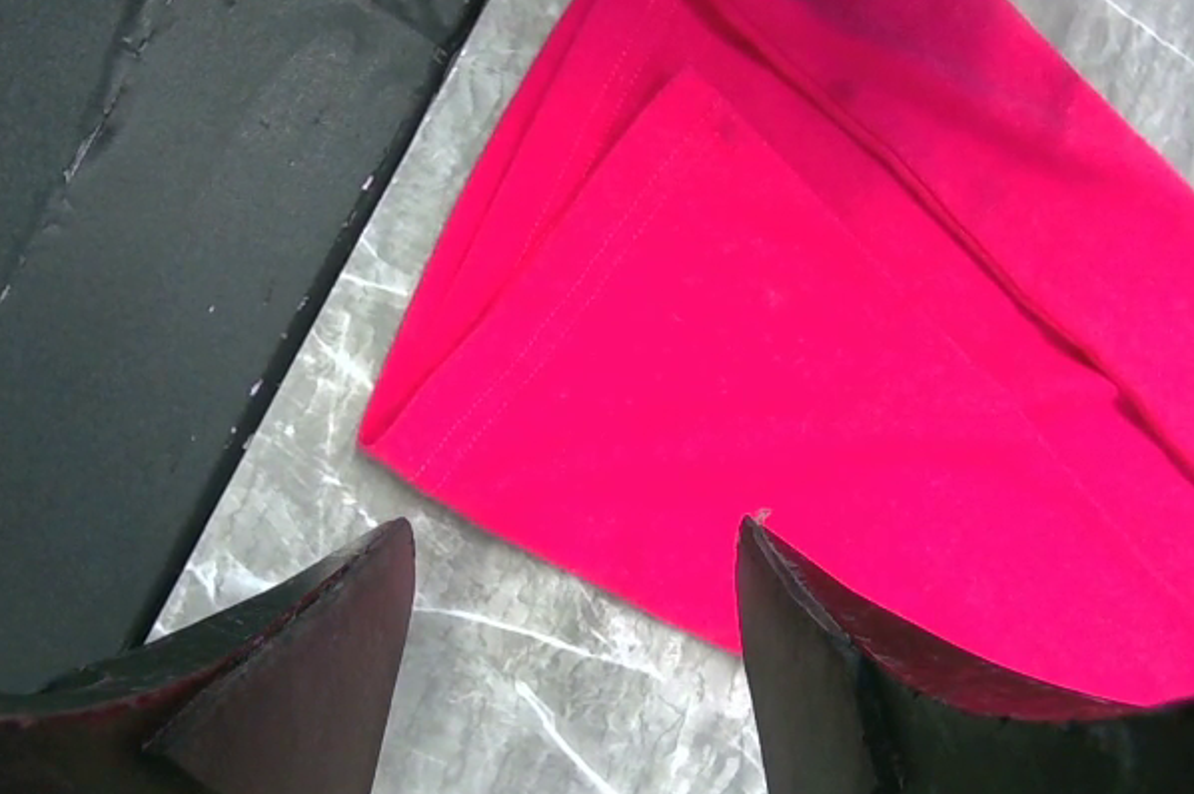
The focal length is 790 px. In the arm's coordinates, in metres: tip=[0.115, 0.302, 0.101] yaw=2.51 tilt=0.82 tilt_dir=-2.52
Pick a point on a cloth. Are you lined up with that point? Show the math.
Cloth: at (803, 250)
Spot straight below the gripper: (490, 477)
Gap right in the image ≈ 0.104 m
Gap up in the image ≈ 0.070 m
Image right, in the arm's axes = (cos(yaw), sin(yaw)) = (cos(2.51), sin(2.51)) = (-0.807, 0.590)
Image up, in the arm's axes = (-sin(yaw), cos(yaw)) = (-0.590, -0.807)
Move = gap right × image right + gap up × image up = 0.104 × (-0.807, 0.590) + 0.070 × (-0.590, -0.807) = (-0.125, 0.005) m
Goal = tip + move = (0.115, 0.302) + (-0.125, 0.005) = (-0.010, 0.307) m
Length of the move = √((-0.125)² + 0.005²) = 0.125 m
Lined up (within 0.02 m)? 0.125 ≥ 0.02, so no
